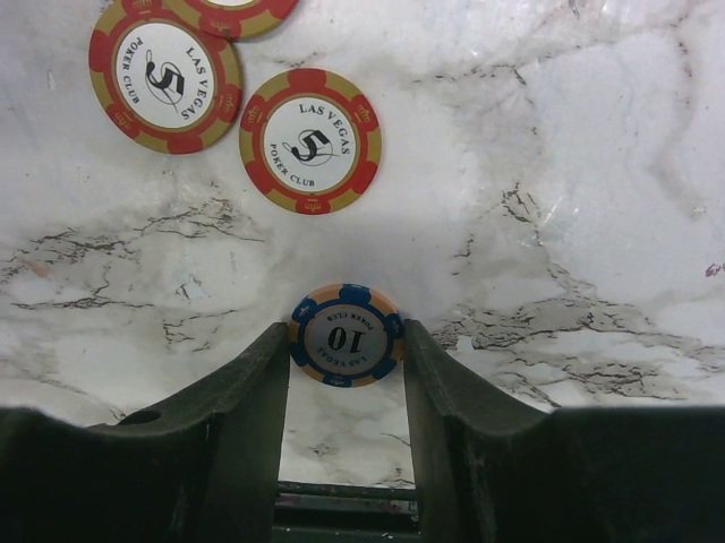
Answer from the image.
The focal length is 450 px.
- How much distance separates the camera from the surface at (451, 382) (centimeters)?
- Depth: 9.1 cm.
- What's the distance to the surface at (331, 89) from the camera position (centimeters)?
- 11.9 cm from the camera.
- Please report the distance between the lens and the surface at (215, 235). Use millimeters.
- Estimated at 138 mm.
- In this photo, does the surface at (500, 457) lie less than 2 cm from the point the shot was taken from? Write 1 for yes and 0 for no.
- 0
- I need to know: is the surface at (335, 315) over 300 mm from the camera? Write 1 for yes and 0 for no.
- 0
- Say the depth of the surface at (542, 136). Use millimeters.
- The camera is 124 mm from the surface at (542, 136).
